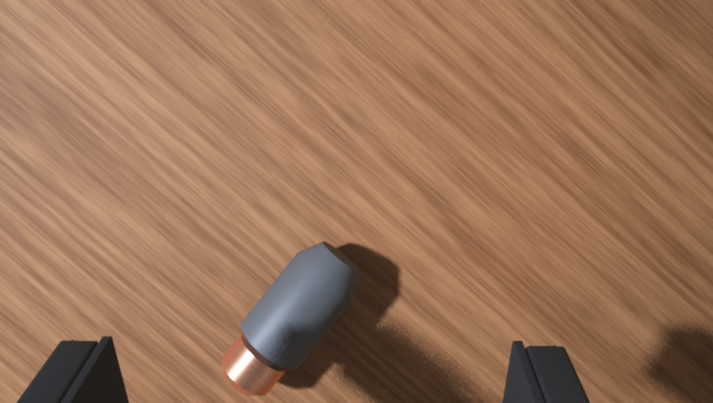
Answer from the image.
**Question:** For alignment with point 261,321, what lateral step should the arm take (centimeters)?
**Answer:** Left 1.8 centimeters.

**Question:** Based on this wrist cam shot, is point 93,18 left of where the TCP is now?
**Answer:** Yes.

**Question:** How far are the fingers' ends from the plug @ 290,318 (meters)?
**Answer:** About 0.039 meters.

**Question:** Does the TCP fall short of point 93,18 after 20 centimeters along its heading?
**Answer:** No.

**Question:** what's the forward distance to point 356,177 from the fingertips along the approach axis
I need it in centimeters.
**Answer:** About 6.9 centimeters.

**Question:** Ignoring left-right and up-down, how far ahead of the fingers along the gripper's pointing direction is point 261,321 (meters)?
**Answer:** About 0.036 meters.

